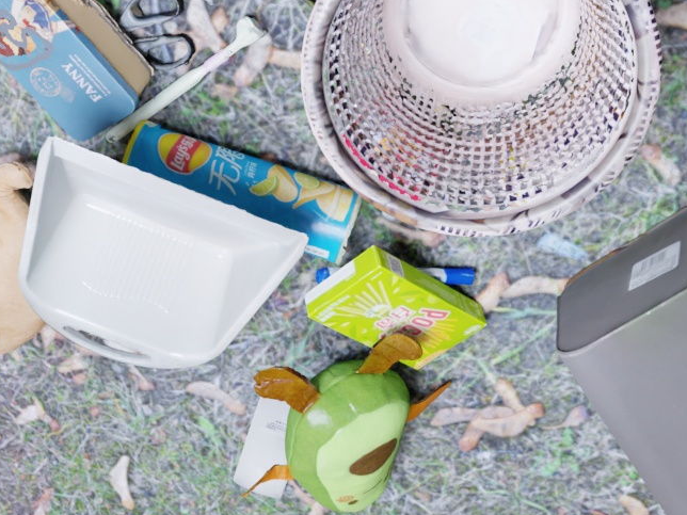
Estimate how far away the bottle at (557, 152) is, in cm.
79.3
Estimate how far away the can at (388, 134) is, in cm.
82.7
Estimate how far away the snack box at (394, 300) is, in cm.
87.1
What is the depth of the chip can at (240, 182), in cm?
87.8
